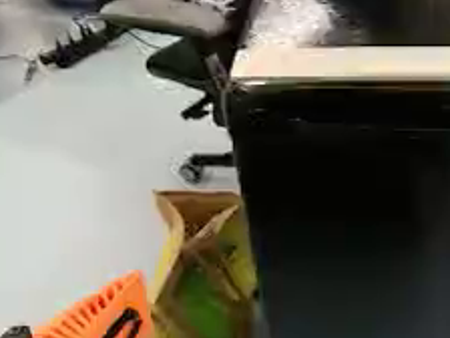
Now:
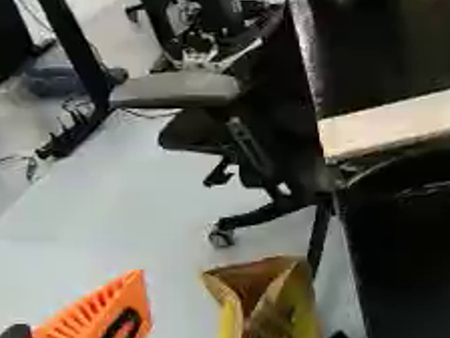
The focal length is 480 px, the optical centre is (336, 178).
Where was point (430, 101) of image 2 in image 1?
[340, 53]
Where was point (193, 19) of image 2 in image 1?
out of view
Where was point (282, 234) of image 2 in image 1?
hidden
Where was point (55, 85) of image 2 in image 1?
out of view
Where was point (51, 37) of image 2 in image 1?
out of view
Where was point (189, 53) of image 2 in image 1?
out of view
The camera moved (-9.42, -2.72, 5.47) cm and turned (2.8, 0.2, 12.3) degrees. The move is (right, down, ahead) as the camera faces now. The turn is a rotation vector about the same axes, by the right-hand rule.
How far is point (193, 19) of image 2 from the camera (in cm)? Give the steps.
Match in image 1: out of view, so can't triangulate
Depth ≈ 241.8 cm
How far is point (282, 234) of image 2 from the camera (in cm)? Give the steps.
Match in image 1: hidden, so can't triangulate
Depth ≈ 142.1 cm
